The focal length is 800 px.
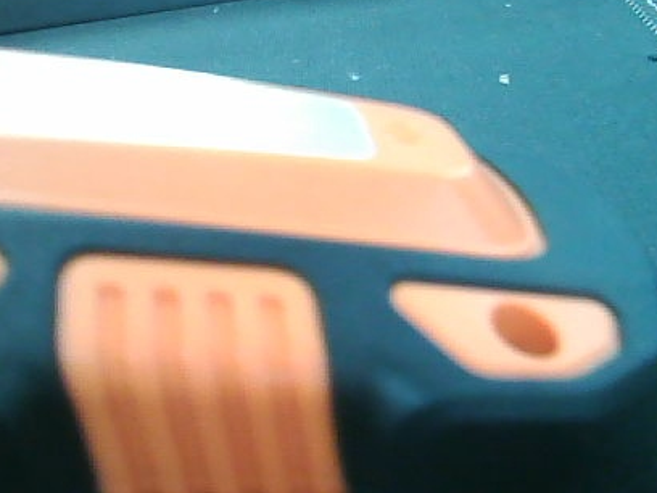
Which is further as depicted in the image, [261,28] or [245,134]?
[261,28]

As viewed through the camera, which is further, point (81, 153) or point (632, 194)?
point (632, 194)

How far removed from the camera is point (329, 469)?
62 mm

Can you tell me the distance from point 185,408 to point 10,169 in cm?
2.5

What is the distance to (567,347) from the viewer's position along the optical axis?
0.063 metres

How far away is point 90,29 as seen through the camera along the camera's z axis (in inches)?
24.78

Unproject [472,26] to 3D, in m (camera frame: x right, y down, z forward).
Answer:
(0.097, -0.149, 0.543)

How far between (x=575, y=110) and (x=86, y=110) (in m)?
0.395

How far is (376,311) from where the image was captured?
6.3 centimetres

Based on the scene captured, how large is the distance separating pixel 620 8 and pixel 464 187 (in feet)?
1.700

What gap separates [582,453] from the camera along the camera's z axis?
6.1 centimetres

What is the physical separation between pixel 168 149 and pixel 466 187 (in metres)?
0.028

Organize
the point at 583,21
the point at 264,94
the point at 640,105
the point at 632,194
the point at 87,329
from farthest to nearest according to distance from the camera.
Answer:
the point at 583,21 → the point at 640,105 → the point at 632,194 → the point at 264,94 → the point at 87,329

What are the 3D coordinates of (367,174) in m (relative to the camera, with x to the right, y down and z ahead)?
(0.004, -0.007, 0.074)

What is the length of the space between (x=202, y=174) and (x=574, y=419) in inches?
1.42

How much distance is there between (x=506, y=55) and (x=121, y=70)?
445 mm

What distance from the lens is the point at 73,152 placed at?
2.65 inches

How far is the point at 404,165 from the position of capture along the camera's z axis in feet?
0.253

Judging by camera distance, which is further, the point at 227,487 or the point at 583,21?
the point at 583,21

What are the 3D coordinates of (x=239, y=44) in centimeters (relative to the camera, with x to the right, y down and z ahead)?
(-6.4, -14.3, 56.3)

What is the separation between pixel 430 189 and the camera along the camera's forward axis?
7.5cm

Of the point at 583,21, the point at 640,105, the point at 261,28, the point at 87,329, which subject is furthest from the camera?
the point at 261,28

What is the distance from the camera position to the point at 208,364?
0.058m
